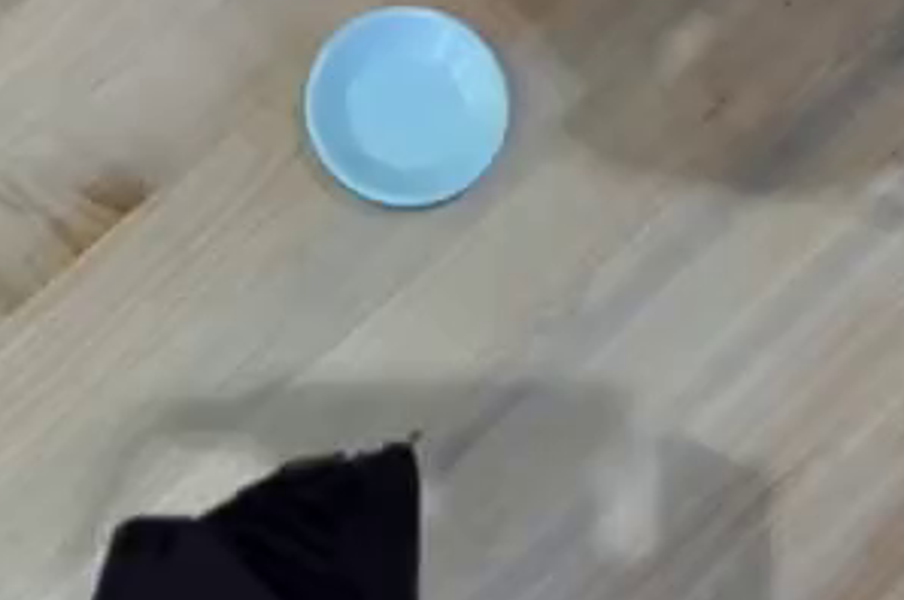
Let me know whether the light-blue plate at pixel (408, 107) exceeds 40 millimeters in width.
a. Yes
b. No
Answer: a
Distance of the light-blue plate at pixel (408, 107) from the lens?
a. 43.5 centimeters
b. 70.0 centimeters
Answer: a
